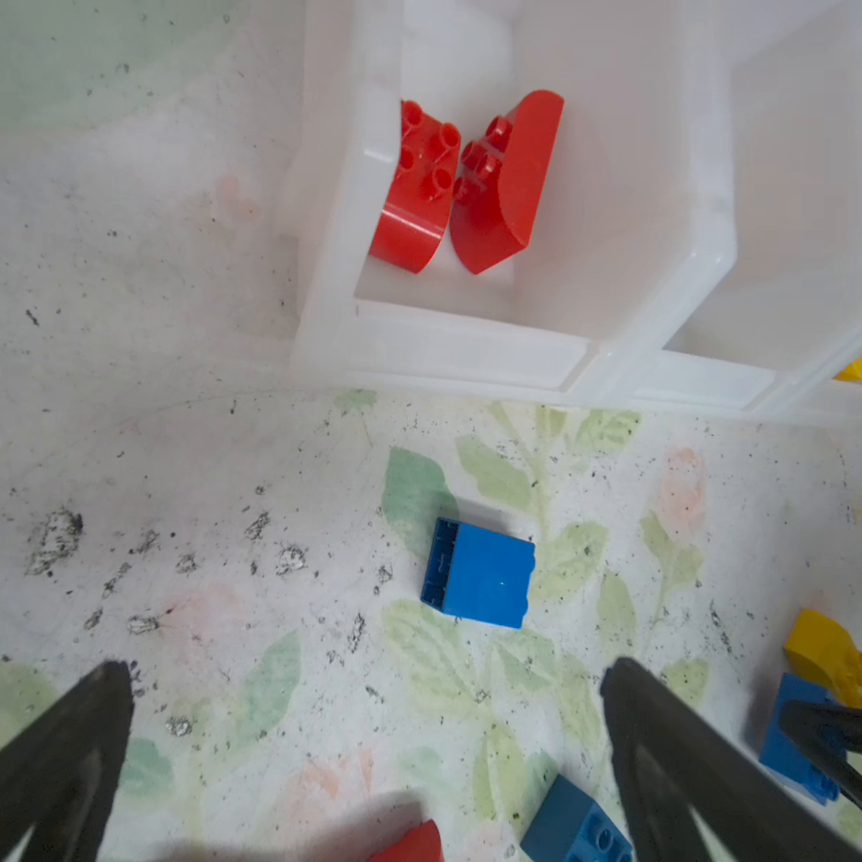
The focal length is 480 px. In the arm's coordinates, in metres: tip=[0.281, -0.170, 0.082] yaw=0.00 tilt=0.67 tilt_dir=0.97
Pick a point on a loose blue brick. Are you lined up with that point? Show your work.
Loose blue brick: at (477, 572)
Where the gripper would land, going straight down: (284, 595)
Gap right in the image: about 0.068 m
Gap up in the image: about 0.003 m
Image right, in the arm's axes = (cos(yaw), sin(yaw)) = (cos(0.00), sin(0.00)) = (1.000, 0.000)
Image up, in the arm's axes = (-sin(yaw), cos(yaw)) = (0.000, 1.000)
Move = gap right * image right + gap up * image up = 0.068 * (1.000, 0.000) + 0.003 * (0.000, 1.000) = (0.068, 0.003) m
Target = tip + move = (0.281, -0.170) + (0.068, 0.003) = (0.349, -0.167) m
Length of the move = sqrt(0.068^2 + 0.003^2) = 0.068 m
Lined up (within 0.02 m)? 0.068 >= 0.02, so no
